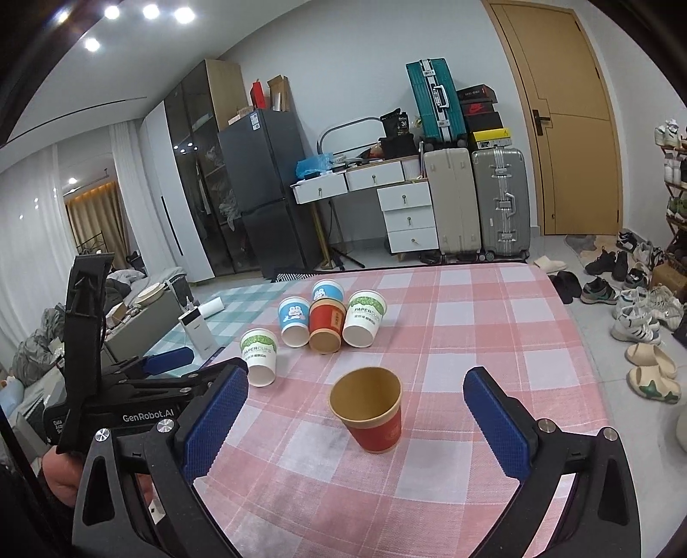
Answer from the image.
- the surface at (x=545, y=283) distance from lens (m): 0.469
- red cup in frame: true
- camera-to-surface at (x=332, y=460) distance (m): 0.273
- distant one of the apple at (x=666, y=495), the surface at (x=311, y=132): not found
